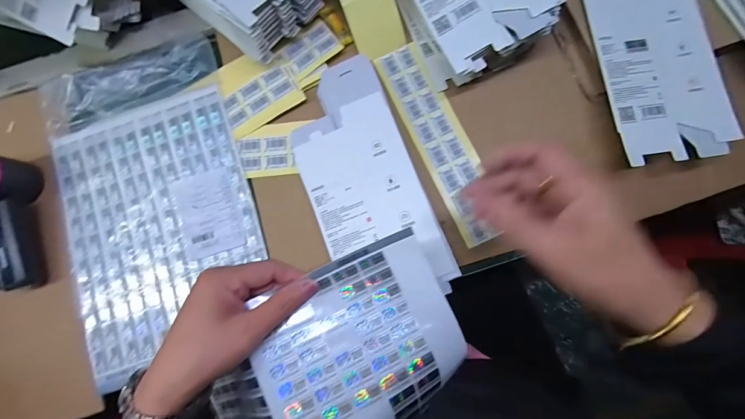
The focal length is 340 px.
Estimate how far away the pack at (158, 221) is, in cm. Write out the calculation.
Opposite edges: (57, 137), (120, 387)
Real span ≈ 31.1 cm
Span in pixels = sqrt((120 - 57)^2 + (387 - 137)^2) = 258 px
Depth = focal length * real span / span in pixels = 340 * 31.1 / 258 = 41.0 cm
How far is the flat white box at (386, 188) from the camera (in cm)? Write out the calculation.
Opposite edges: (345, 59), (445, 293)
Real span ≈ 28.4 cm
Span in pixels = sqrt((445 - 345)^2 + (293 - 59)^2) = 254 px
Depth = focal length * real span / span in pixels = 340 * 28.4 / 254 = 38.0 cm
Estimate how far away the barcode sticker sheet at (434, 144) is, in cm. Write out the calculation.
Opposite edges: (395, 50), (491, 238)
Real span ≈ 25.3 cm
Span in pixels = sqrt((491 - 395)^2 + (238 - 50)^2) = 211 px
Depth = focal length * real span / span in pixels = 340 * 25.3 / 211 = 40.8 cm
